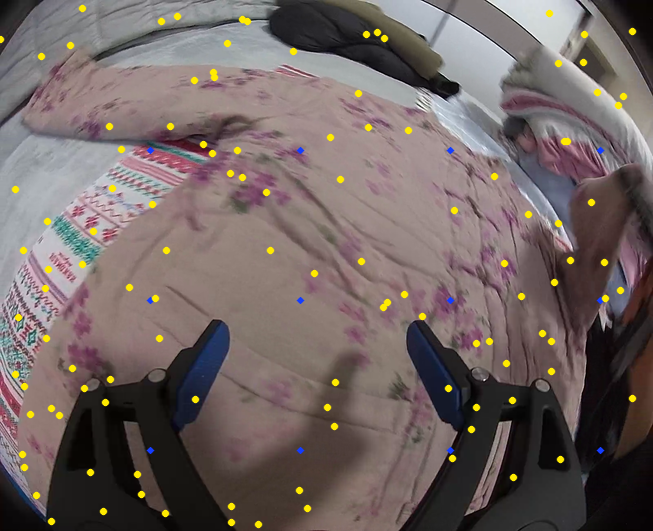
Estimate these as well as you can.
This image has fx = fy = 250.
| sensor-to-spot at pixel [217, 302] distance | 12 centimetres. |
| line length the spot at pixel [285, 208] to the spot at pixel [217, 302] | 8 centimetres. |
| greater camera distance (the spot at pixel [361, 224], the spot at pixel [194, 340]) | The spot at pixel [361, 224]. |
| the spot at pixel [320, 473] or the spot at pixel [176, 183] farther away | The spot at pixel [176, 183]. |
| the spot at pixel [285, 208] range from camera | 16 centimetres. |
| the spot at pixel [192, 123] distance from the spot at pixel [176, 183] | 6 centimetres. |
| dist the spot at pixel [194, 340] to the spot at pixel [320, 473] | 9 centimetres. |
